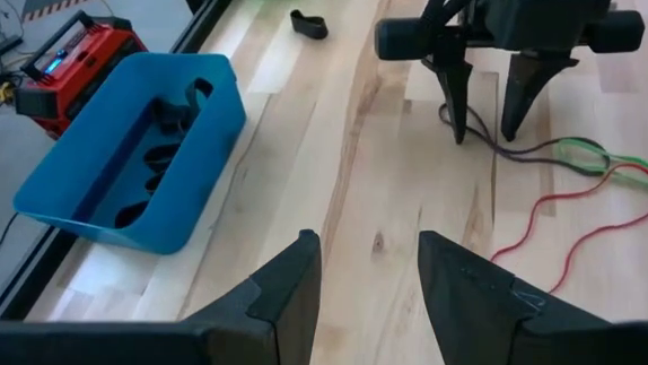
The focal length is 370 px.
How far back from the lens is the spot at pixel (110, 35)? -> 57.5 inches
Taking the spot at pixel (350, 358) as the closer one, how much farther is the spot at pixel (263, 164)? -> 4.2 inches
Is the camera closer to the spot at pixel (555, 350) than to the spot at pixel (185, 260)? Yes or no? -> yes
Depth to the spot at pixel (324, 209), please. -> 12.2 inches
Need depth of the spot at pixel (596, 54) from the camera. -> 13.3 inches
how far apart the spot at pixel (555, 350) and the spot at pixel (263, 164) -> 12.5 inches
